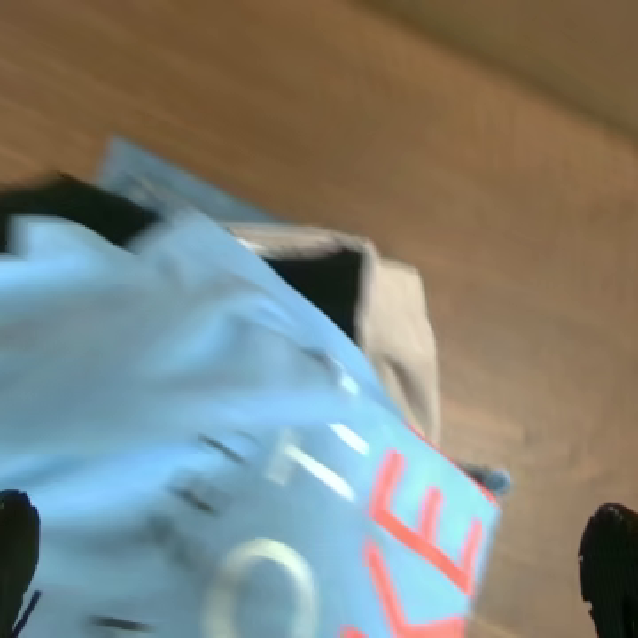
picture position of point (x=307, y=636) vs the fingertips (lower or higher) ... lower
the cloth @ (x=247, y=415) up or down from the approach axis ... down
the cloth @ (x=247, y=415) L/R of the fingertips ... left
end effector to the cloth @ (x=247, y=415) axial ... 10 cm
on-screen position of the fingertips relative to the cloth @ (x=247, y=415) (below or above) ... below
